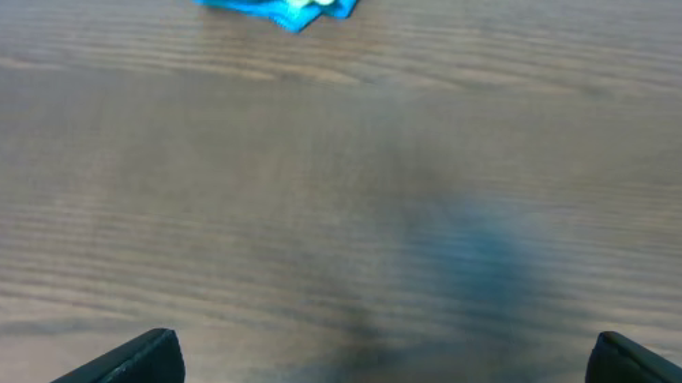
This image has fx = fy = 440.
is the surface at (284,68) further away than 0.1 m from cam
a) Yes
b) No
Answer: a
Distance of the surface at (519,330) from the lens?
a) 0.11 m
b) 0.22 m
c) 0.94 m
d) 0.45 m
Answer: b
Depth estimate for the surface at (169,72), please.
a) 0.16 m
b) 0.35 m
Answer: b
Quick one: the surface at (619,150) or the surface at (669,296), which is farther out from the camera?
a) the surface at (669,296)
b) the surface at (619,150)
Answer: b
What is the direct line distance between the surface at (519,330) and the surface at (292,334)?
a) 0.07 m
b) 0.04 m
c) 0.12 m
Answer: c
